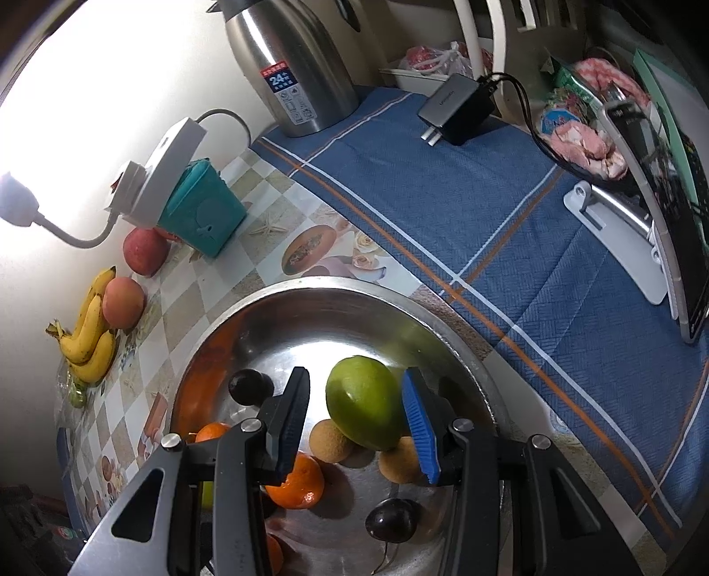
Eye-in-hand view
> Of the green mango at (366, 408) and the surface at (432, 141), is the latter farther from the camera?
Yes.
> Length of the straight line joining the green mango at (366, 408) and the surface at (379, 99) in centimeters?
Close to 39.2 cm.
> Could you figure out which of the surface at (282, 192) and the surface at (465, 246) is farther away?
The surface at (282, 192) is the more distant one.
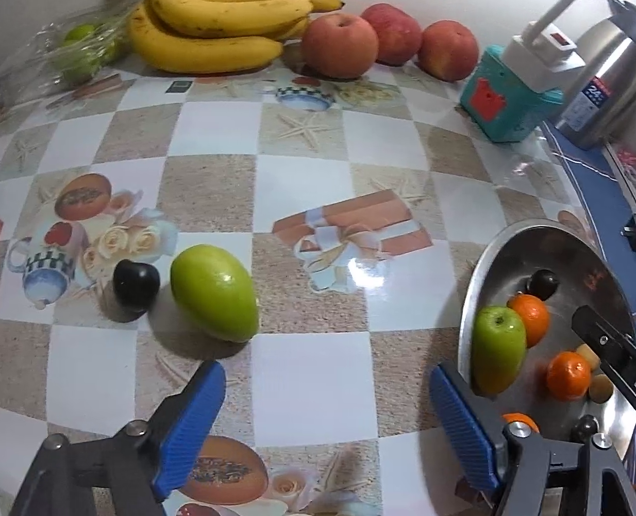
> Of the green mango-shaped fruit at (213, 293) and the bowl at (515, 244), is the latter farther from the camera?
Yes.
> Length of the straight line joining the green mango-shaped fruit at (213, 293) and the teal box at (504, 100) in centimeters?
Close to 30.5 cm.
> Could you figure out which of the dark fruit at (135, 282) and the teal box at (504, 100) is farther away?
The teal box is the more distant one.
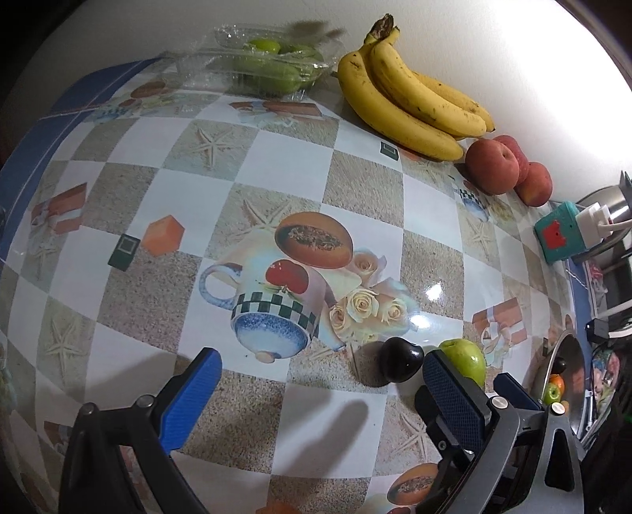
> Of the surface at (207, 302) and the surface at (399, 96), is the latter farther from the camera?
Yes.
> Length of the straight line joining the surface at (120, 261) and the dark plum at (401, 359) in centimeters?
Close to 19.3 cm.
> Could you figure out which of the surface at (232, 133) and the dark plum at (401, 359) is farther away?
The surface at (232, 133) is the more distant one.
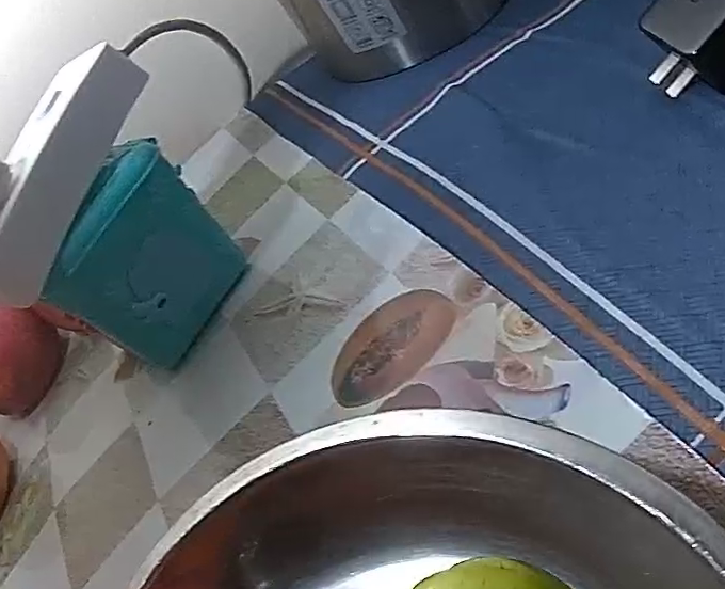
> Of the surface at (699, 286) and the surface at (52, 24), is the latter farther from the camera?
Yes.
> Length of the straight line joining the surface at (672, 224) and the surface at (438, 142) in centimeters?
Close to 13.1 cm.
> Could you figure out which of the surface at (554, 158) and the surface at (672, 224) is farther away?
The surface at (554, 158) is the more distant one.
